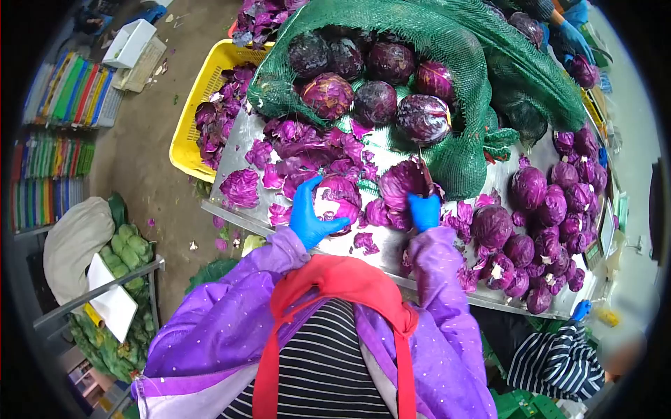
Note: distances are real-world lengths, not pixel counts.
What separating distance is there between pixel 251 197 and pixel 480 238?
1.917ft

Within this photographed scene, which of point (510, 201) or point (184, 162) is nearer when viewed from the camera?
point (510, 201)

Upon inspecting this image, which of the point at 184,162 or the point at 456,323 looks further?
the point at 184,162

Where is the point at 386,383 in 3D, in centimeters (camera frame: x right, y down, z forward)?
(4.6, 16.4, 15.3)

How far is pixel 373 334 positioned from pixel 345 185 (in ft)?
0.941

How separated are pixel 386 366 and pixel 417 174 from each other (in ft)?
1.267

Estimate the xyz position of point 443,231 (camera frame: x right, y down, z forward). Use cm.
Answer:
(20.4, 3.8, 37.9)

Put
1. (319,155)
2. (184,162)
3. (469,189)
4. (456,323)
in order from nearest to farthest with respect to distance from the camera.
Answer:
(456,323), (469,189), (319,155), (184,162)

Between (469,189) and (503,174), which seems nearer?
(469,189)

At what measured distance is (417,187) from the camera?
450mm

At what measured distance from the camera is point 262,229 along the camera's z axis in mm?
474

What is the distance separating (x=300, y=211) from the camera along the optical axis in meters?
0.400

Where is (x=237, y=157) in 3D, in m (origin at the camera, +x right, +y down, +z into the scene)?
(-0.255, -0.137, 0.491)

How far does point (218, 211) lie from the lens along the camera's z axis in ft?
1.552

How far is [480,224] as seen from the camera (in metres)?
0.454

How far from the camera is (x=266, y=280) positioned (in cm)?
28.7

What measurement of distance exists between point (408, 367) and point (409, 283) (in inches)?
13.70

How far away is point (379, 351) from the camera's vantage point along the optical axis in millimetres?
179

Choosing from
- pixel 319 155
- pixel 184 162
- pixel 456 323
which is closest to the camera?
pixel 456 323

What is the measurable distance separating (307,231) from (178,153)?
0.756m

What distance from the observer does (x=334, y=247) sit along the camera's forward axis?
570 mm

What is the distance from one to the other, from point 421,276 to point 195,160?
95.9 cm

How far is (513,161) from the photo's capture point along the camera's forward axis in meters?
0.501
